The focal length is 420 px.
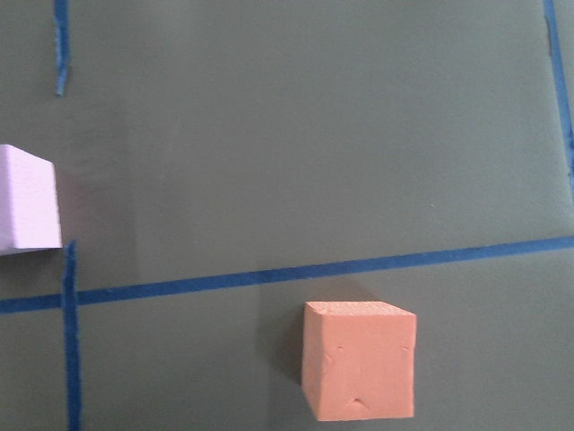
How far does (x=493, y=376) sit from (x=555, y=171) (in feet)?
0.560

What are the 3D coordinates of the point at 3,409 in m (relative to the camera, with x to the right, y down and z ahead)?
(-0.190, 0.128, 0.276)

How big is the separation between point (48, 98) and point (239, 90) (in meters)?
0.136

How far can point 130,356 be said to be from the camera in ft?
0.947

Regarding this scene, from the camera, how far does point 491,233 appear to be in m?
0.327

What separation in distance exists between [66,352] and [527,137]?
0.383 metres

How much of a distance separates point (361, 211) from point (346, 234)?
0.071 ft

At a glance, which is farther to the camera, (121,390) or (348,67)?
(348,67)

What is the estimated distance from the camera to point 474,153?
1.084ft

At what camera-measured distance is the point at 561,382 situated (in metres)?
0.324

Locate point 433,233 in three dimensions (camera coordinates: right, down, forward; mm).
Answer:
(113, 13, 321)

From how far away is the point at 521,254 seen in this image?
12.95 inches

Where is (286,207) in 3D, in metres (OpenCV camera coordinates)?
(0.000, -0.007, 0.310)

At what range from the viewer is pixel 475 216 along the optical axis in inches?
12.85

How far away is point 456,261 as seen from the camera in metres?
0.322

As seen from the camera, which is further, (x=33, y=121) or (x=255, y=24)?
(x=255, y=24)

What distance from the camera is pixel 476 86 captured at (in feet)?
1.099

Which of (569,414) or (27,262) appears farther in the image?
(569,414)

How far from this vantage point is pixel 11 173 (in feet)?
0.770

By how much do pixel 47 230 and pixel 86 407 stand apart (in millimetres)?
123

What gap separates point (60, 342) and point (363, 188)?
0.242 meters
